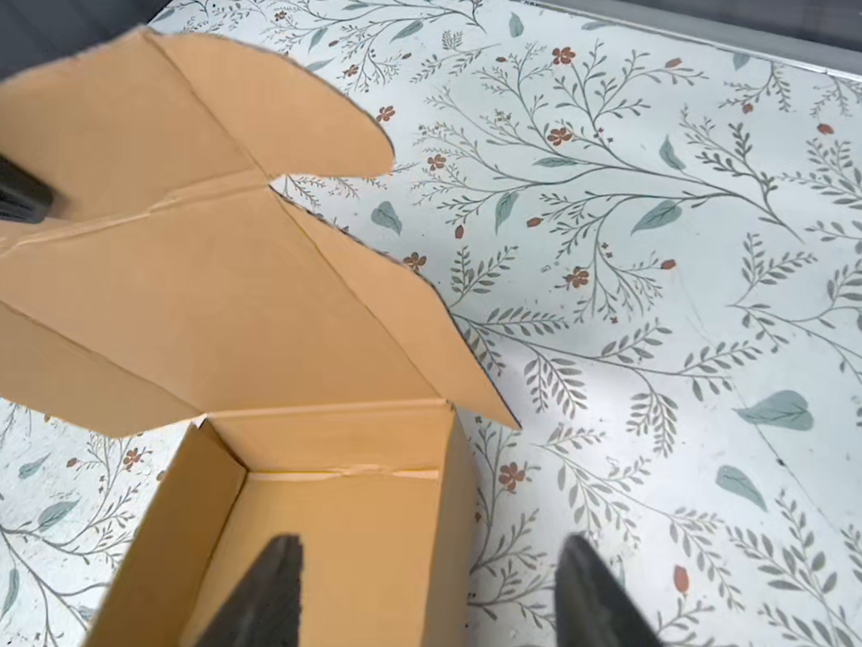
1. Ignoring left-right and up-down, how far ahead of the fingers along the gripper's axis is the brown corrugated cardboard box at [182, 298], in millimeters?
Something like 102 millimeters.
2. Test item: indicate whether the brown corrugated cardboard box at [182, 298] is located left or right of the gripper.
Left, judging by the image.
